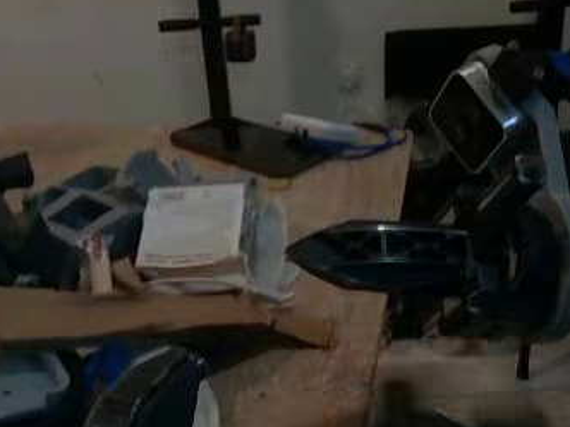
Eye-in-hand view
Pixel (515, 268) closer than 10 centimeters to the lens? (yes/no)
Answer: no
